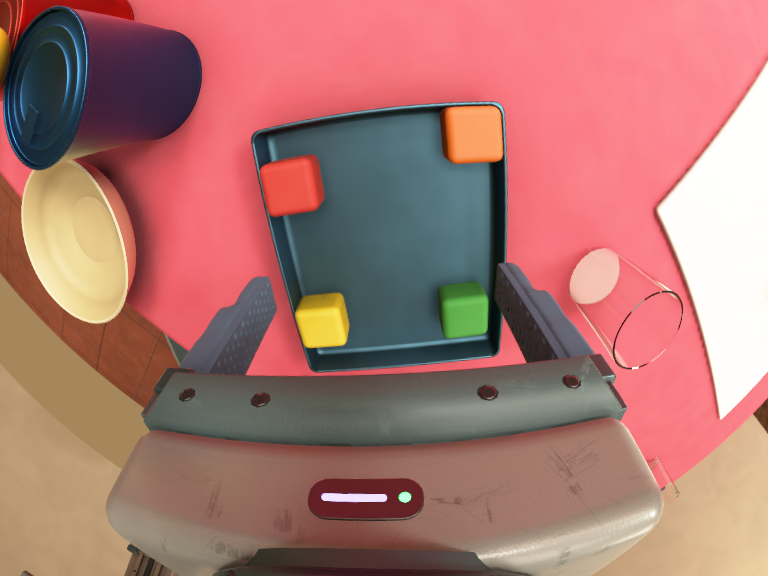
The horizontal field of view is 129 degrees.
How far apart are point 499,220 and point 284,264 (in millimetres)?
175

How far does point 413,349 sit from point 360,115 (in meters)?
0.21

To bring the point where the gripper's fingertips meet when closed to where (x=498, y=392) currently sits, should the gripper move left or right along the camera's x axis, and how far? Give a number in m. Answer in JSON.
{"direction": "right", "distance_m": 0.025}

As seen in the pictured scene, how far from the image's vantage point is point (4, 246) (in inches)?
42.10

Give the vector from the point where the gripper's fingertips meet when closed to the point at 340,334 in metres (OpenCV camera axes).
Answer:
(-0.036, 0.040, 0.119)

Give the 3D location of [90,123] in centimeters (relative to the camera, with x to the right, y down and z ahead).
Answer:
(-16.3, -9.1, 12.3)

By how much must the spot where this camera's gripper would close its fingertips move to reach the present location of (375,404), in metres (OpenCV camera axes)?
(-0.001, 0.025, -0.095)

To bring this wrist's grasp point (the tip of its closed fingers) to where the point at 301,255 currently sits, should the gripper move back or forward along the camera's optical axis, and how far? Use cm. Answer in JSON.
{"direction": "forward", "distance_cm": 12.2}

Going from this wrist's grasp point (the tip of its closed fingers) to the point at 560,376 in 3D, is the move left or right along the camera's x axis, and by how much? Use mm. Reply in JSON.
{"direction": "right", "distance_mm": 41}

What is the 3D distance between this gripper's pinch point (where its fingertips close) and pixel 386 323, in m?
0.16

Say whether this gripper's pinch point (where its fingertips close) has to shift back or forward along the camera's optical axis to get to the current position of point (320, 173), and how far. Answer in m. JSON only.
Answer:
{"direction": "forward", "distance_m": 0.081}

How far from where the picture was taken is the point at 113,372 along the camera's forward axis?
1.44 metres

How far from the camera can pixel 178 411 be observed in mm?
66

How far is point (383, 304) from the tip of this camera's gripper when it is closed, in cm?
14.4

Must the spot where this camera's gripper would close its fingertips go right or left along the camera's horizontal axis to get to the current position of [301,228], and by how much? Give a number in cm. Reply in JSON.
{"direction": "left", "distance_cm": 6.8}

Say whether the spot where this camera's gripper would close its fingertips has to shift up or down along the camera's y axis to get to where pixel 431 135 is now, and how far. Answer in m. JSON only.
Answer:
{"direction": "up", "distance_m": 0.115}

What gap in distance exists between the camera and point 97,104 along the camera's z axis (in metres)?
0.12

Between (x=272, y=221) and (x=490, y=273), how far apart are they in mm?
188

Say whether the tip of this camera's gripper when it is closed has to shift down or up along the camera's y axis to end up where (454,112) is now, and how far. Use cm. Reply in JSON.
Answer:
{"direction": "up", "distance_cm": 11.4}

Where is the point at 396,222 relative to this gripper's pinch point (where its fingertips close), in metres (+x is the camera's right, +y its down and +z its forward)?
(0.010, -0.052, 0.107)
